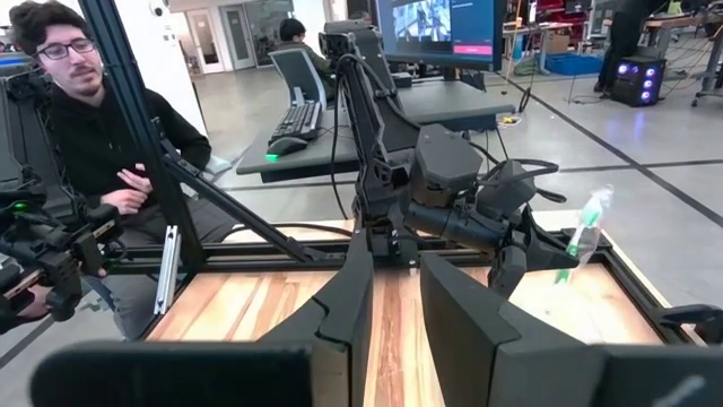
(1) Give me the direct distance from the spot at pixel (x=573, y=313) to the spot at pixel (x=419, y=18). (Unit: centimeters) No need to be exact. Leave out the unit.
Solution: 86
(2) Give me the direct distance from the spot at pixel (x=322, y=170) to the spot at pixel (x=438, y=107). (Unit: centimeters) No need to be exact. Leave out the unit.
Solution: 39
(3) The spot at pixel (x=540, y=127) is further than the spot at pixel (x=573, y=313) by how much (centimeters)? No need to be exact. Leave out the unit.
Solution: 333
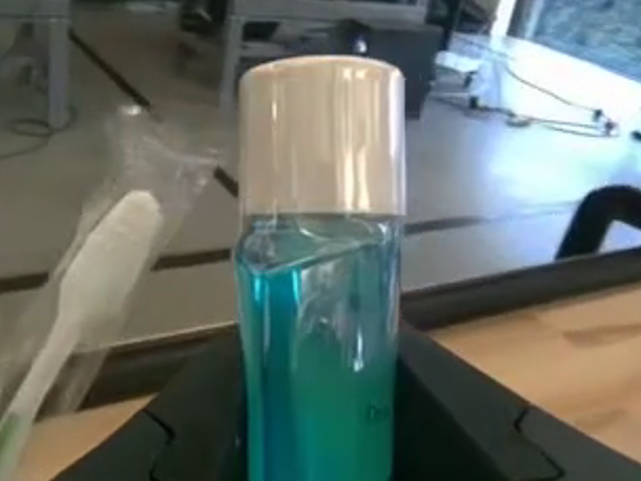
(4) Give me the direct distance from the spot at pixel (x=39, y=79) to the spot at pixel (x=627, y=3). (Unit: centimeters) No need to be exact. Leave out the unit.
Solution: 387
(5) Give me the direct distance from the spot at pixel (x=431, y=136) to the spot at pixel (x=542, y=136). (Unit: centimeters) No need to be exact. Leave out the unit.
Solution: 73
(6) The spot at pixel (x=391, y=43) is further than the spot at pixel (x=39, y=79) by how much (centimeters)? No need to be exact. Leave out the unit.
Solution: 51
